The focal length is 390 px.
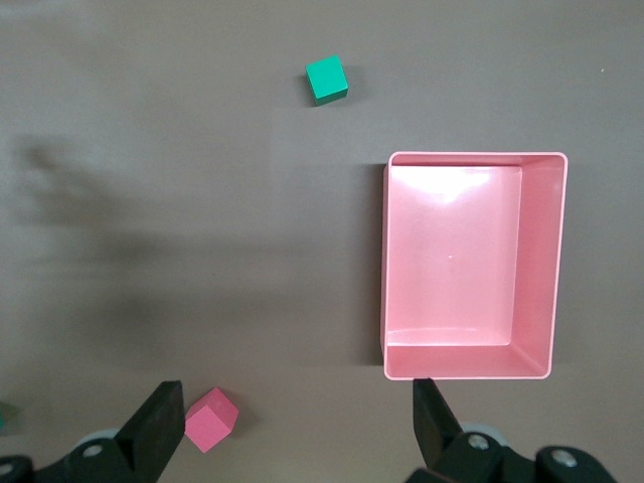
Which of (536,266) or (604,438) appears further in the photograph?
(604,438)

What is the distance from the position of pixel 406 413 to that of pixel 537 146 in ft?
1.60

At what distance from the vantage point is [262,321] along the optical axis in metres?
0.65

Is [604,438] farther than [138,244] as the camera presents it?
Yes

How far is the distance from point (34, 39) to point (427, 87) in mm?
604

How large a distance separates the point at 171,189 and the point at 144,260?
0.12 meters

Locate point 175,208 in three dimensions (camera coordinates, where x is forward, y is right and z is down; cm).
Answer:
(62.2, -23.9, -5.5)

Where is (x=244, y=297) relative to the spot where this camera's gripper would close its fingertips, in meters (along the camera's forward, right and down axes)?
(0.477, -0.122, 0.030)

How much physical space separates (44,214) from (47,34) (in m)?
0.28

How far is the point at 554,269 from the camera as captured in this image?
1.754 ft

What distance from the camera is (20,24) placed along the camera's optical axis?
0.59m

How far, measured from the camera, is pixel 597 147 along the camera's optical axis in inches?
23.87

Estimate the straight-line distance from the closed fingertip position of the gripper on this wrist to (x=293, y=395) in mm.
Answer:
539

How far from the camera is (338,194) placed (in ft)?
2.03

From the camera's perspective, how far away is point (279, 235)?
62.8cm

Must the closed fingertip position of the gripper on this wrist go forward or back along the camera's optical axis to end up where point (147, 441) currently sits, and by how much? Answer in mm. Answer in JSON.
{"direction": "back", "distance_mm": 45}

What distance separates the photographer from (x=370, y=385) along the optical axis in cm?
65.9

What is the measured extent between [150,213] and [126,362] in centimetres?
25.8

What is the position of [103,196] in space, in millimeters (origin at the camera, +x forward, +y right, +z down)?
(620, -355, -74)

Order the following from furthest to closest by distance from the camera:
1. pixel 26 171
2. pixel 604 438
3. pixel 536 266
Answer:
pixel 604 438 → pixel 26 171 → pixel 536 266

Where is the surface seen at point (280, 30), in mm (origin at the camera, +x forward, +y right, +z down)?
(586, -67, -322)

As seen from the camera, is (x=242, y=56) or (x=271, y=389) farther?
(x=271, y=389)

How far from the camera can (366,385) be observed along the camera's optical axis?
0.66 meters

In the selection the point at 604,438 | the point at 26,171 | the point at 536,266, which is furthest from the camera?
the point at 604,438

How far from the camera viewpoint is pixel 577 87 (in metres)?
0.59

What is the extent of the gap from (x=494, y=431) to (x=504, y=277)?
27.3 centimetres

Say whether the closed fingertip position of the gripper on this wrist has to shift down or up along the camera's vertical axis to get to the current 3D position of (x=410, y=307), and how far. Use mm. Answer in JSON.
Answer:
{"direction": "down", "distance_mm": 46}
